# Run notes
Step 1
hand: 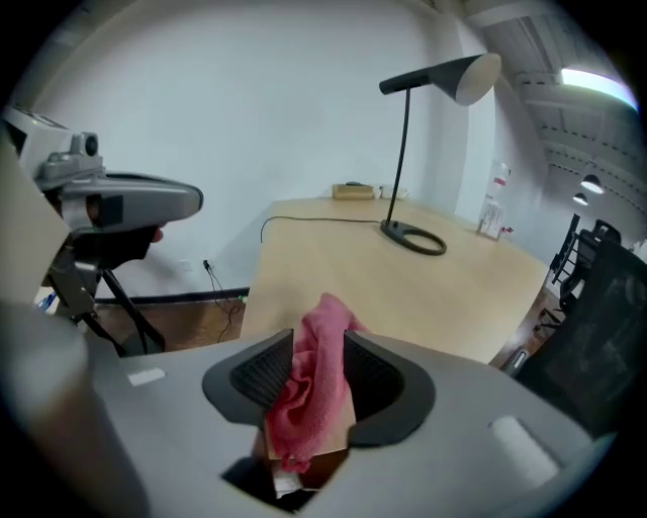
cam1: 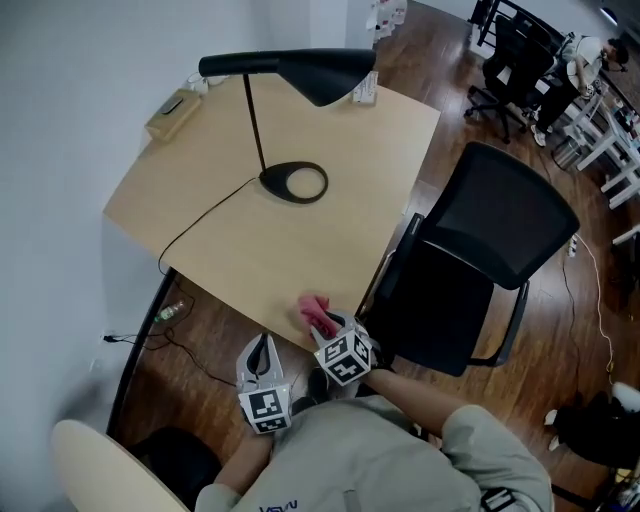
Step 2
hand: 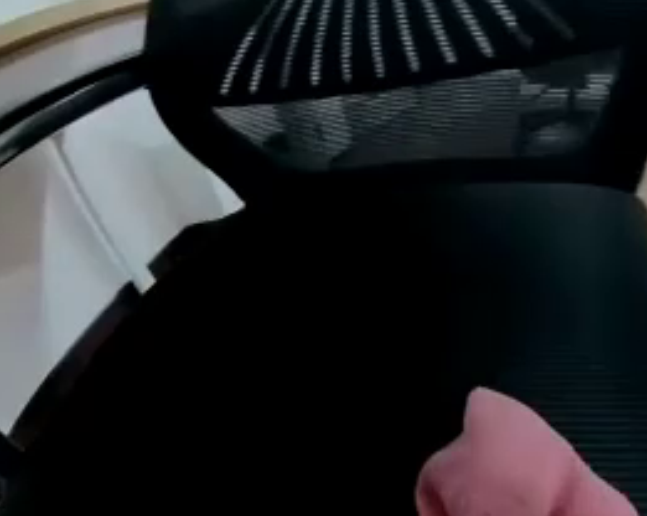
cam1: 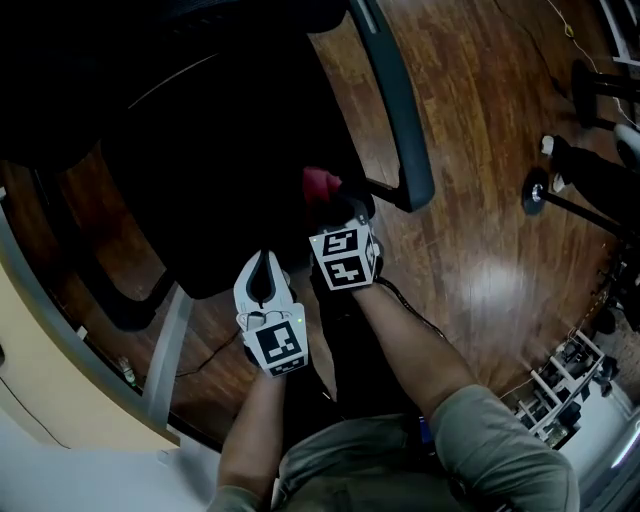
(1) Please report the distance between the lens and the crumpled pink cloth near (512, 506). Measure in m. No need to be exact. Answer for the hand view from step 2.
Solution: approx. 0.08 m
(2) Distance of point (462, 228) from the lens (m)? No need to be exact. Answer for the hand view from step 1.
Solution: approx. 0.51 m
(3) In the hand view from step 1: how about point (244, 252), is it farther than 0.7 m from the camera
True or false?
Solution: true
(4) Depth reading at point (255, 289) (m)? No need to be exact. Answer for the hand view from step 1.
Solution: approx. 0.24 m
